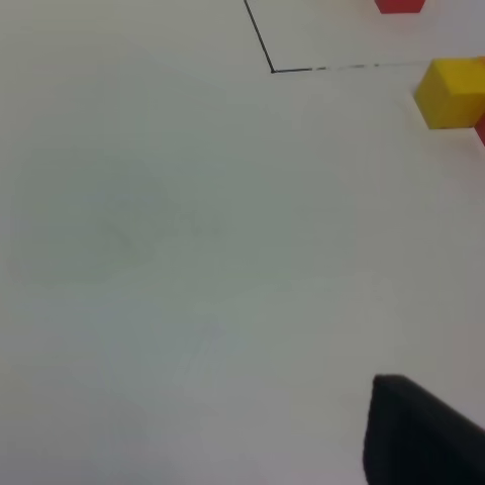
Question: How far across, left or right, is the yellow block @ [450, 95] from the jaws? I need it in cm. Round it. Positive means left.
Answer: -21

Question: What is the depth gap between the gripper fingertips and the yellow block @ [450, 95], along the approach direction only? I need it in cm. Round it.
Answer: 37

